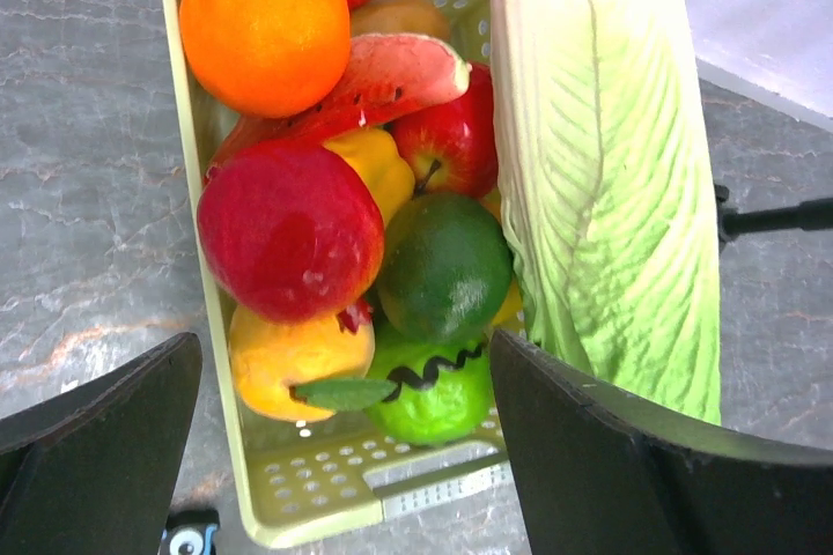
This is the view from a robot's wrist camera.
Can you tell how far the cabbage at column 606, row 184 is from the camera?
7.3 in.

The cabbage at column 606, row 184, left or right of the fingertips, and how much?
Right by 3.8 in.

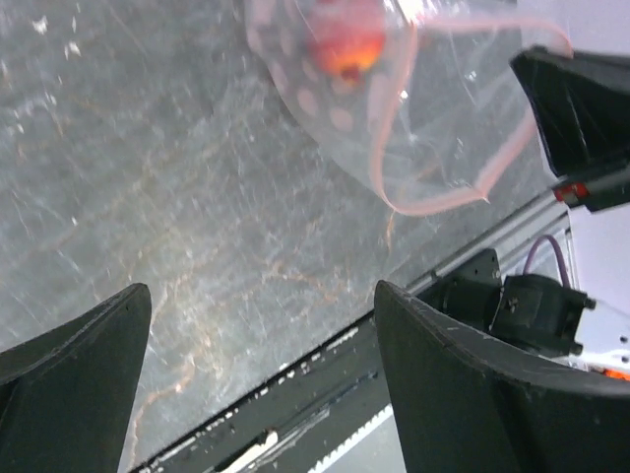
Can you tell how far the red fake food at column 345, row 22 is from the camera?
17.2 in.

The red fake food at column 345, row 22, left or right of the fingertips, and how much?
Right by 3.3 in.

